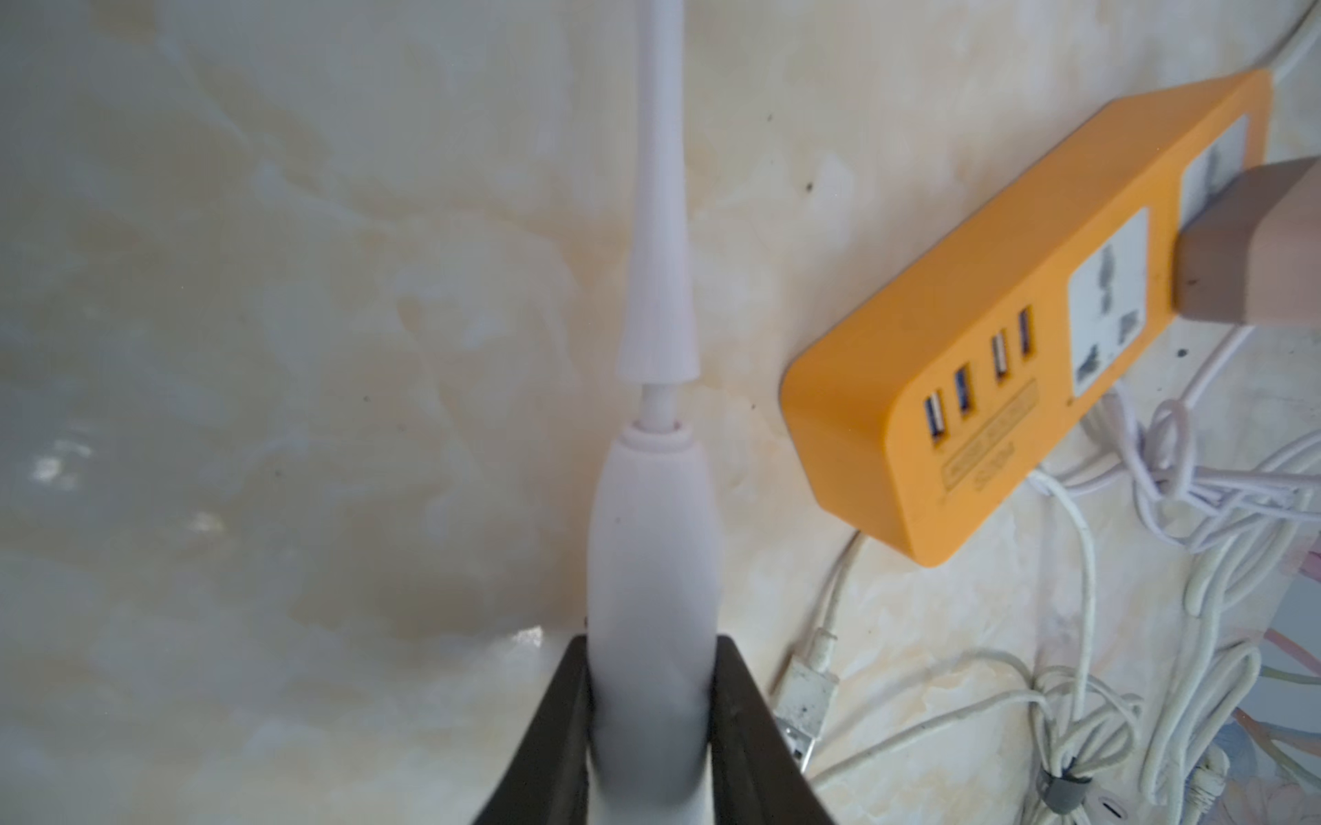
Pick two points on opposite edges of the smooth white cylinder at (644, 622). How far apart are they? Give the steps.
True size ≈ 2.1 cm
Opposite edges: (588, 621), (716, 624)
Size in the image = sqrt((716 - 588)^2 + (624 - 621)^2) = 128 px
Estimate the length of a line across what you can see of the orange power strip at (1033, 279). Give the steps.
True size ≈ 5.7 cm
Opposite edges: (969, 218), (1127, 367)
Size in the image = sqrt((1127 - 969)^2 + (367 - 218)^2) = 217 px
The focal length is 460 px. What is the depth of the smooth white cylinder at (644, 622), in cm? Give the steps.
Depth = focal length * true size / size in the image = 460 * 2.1 / 128 = 7.5 cm
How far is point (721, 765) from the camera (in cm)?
7.9
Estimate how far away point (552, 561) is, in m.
0.100
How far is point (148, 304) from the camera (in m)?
0.065
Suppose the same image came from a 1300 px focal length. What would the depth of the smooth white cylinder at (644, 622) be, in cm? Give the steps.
Depth = focal length * true size / size in the image = 1300 * 2.1 / 128 = 21.3 cm
